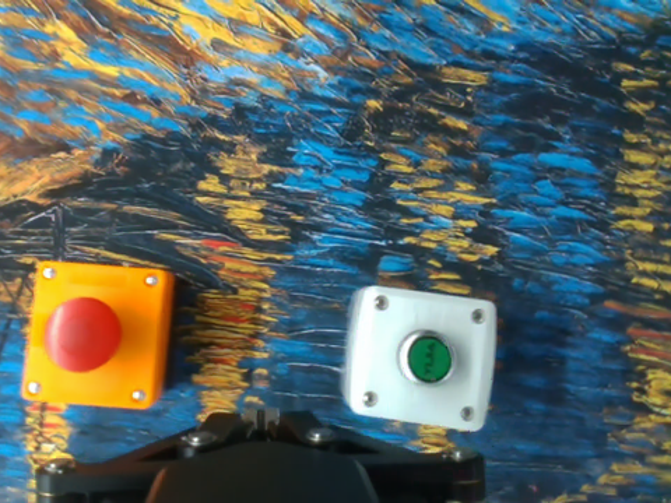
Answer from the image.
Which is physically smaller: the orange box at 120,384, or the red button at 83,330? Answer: the red button
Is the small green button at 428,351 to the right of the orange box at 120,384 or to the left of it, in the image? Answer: right
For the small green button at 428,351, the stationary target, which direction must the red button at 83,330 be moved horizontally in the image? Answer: right
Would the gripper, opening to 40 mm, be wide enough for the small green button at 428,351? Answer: yes
